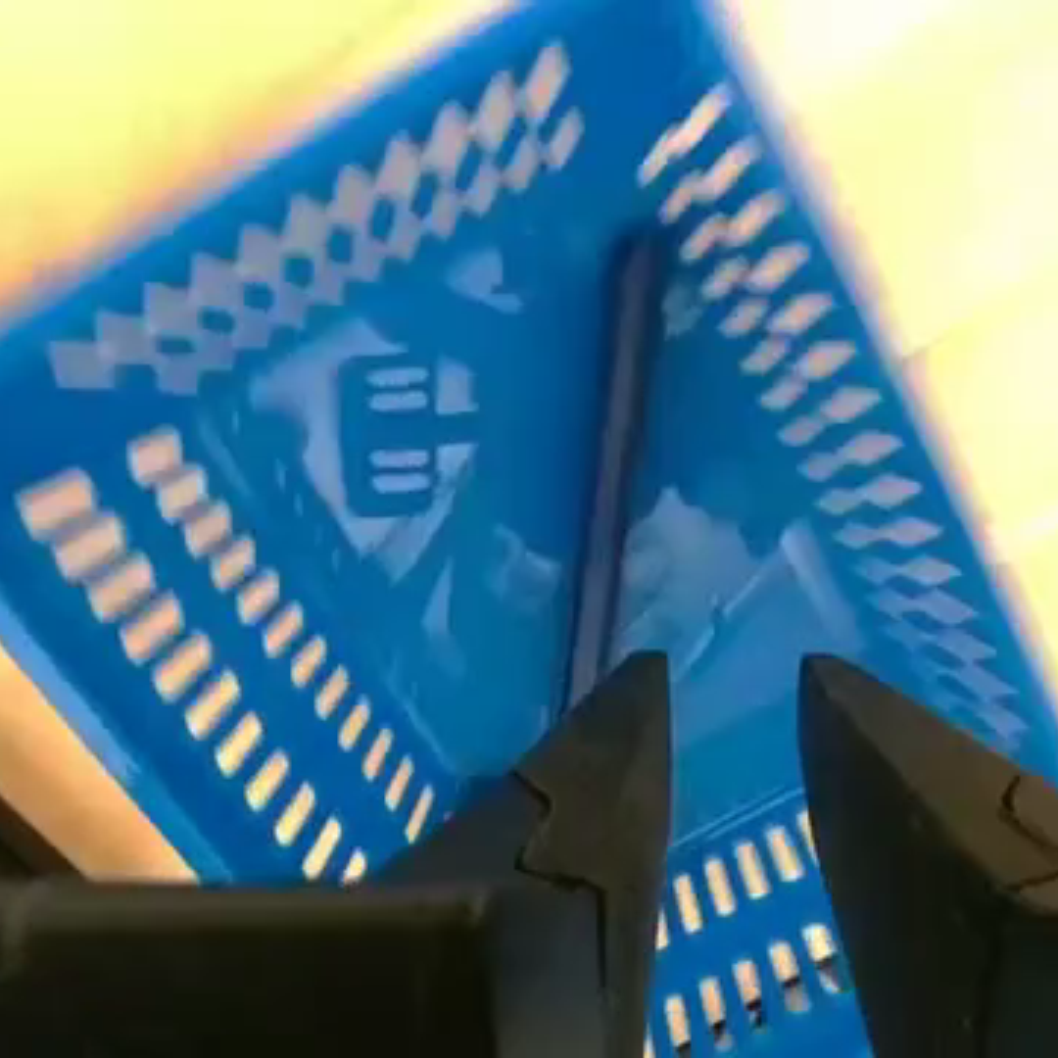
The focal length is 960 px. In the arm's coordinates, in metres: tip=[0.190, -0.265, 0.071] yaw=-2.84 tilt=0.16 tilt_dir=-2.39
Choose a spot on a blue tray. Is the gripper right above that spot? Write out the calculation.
Blue tray: pixel (236, 474)
Where the gripper would land: (645, 523)
Gap right in the image ≈ -0.076 m
Gap up in the image ≈ 0.011 m
Image right, in the arm's axes = (cos(yaw), sin(yaw)) = (cos(-2.84), sin(-2.84)) = (-0.955, -0.297)
Image up, in the arm's axes = (-sin(yaw), cos(yaw)) = (0.297, -0.955)
Move = gap right × image right + gap up × image up = -0.076 × (-0.955, -0.297) + 0.011 × (0.297, -0.955) = (0.076, 0.012) m
Target = tip + move = (0.190, -0.265) + (0.076, 0.012) = (0.266, -0.253) m
Distance to move = √(0.076² + 0.012²) = 0.077 m
Lined up (within 0.02 m)? 0.077 ≥ 0.02, so no
